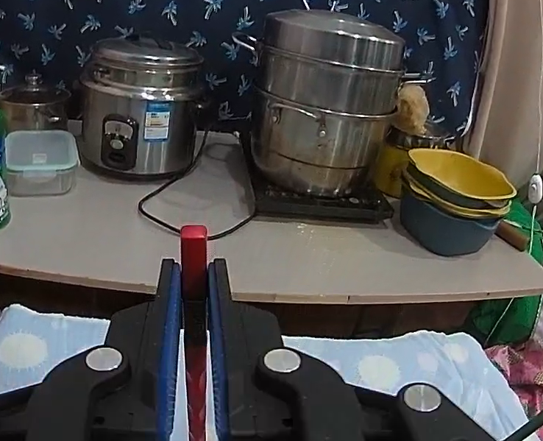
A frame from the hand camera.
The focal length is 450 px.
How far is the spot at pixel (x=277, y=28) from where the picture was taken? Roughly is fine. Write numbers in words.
seventy-six centimetres
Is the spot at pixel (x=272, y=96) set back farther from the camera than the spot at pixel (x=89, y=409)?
yes
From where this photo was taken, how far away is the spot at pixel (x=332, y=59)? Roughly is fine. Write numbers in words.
seventy-two centimetres
